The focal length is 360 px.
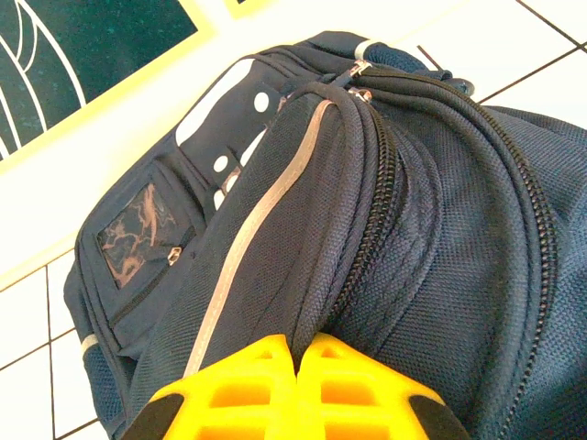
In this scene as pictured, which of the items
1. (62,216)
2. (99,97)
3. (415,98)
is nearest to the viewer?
(415,98)

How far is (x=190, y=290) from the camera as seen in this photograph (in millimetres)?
135

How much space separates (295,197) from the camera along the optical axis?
0.366 feet

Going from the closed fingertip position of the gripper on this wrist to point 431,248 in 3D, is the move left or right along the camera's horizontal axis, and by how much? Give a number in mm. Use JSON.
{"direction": "right", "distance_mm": 35}

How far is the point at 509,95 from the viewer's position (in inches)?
12.63

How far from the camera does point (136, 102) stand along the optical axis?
0.353 m

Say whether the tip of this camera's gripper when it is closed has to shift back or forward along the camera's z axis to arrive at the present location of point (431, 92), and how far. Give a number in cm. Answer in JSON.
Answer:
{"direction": "forward", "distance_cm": 2.6}

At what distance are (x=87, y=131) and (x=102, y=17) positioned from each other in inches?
4.58

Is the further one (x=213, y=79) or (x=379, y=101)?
(x=213, y=79)

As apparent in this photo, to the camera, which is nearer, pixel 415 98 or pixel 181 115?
pixel 415 98

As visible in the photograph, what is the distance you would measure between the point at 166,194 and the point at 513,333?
1.009 ft

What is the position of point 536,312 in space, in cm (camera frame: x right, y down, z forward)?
(5.8, 2.1, 8.5)

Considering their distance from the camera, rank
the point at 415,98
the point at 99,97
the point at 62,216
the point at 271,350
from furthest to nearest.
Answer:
the point at 62,216 → the point at 99,97 → the point at 415,98 → the point at 271,350

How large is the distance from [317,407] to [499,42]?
1.311ft

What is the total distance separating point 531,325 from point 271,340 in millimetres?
61

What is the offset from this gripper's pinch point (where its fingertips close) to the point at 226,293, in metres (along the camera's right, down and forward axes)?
(-0.023, -0.011, 0.026)

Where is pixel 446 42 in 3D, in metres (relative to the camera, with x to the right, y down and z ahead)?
(0.157, -0.183, 0.365)

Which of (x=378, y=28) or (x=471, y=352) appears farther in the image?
(x=378, y=28)

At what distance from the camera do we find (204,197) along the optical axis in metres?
0.318

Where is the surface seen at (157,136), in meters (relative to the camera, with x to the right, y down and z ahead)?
(-0.145, -0.093, 0.389)

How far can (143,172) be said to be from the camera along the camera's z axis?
1.172ft

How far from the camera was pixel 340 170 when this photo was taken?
0.098 m

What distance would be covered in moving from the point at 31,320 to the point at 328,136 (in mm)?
461

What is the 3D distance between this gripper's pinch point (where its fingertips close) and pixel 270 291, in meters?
0.021

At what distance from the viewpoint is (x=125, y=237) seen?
344 millimetres

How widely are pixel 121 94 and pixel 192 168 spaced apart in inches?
3.98

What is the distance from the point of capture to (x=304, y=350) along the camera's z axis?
0.269 feet
